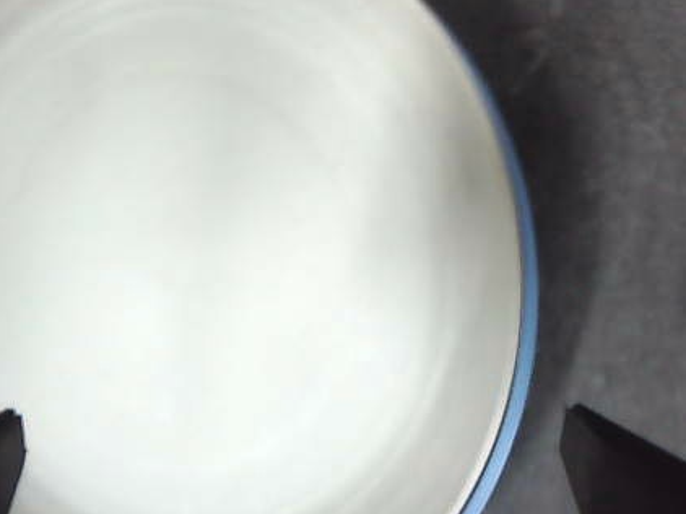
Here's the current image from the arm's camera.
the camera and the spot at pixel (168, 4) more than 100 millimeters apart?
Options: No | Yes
Yes
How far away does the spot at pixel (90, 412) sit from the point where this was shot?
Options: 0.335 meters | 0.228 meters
0.228 meters
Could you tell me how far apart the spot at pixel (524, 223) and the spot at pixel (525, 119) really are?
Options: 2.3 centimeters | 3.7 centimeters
3.7 centimeters
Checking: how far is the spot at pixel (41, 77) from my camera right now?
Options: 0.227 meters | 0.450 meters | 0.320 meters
0.227 meters
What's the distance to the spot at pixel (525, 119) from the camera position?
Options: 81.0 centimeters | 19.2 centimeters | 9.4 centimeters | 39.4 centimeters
19.2 centimeters
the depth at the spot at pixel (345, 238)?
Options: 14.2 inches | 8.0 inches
8.0 inches
